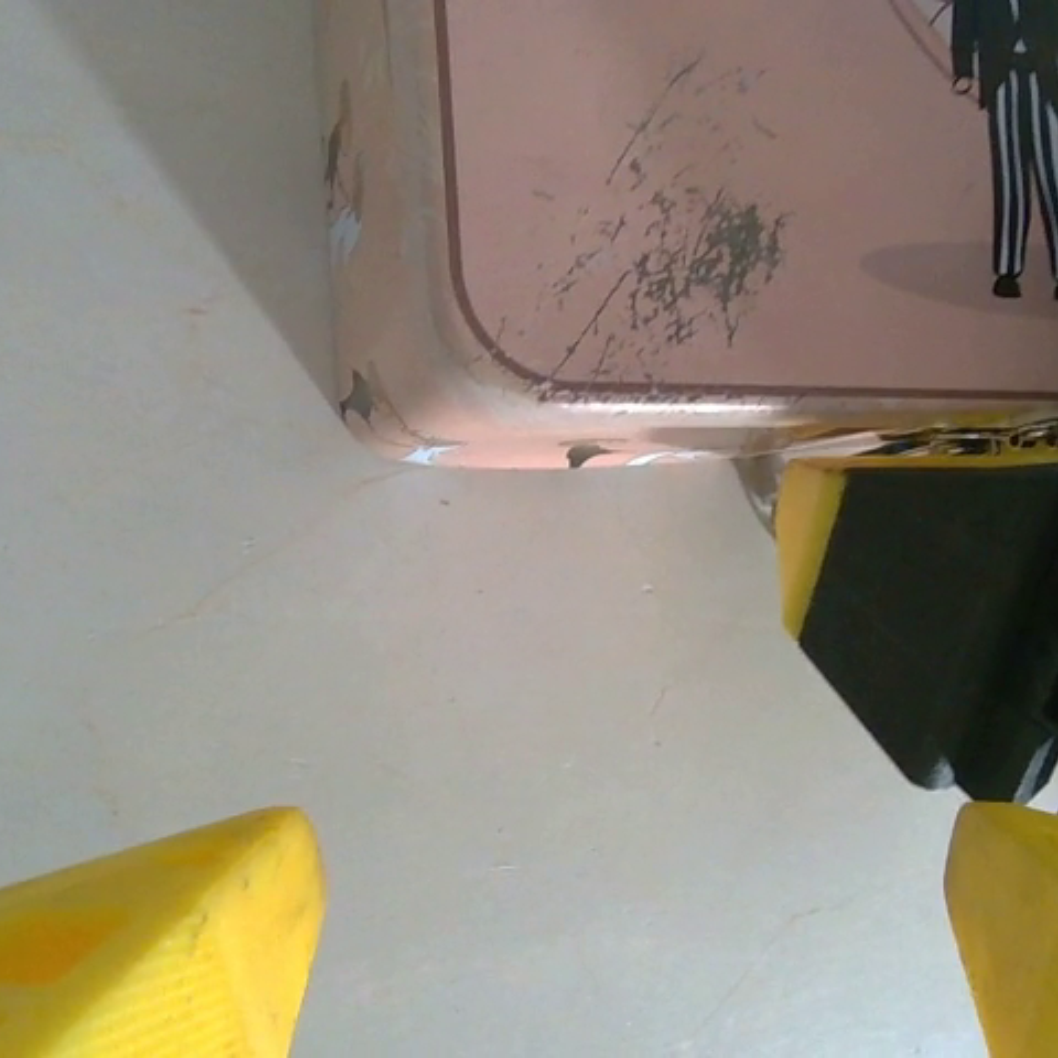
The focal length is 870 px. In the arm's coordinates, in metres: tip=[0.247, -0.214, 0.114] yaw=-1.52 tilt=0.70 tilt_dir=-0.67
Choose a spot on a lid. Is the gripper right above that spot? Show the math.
Lid: pixel (792, 199)
Where the gripper would land: (402, 724)
Error right in the picture ≈ 0.034 m
Error up in the picture ≈ 0.083 m
Picture right, in the arm's axes = (cos(yaw), sin(yaw)) = (cos(-1.52), sin(-1.52)) = (0.051, -0.999)
Picture up, in the arm's axes = (-sin(yaw), cos(yaw)) = (0.999, 0.051)
Move = error right × picture right + error up × picture up = 0.034 × (0.051, -0.999) + 0.083 × (0.999, 0.051) = (0.085, -0.030) m
New position = tip + move = (0.247, -0.214) + (0.085, -0.030) = (0.332, -0.244) m
Length of the move = √(0.085² + (-0.030)²) = 0.090 m
Lined up (within 0.02 m)? 0.090 ≥ 0.02, so no
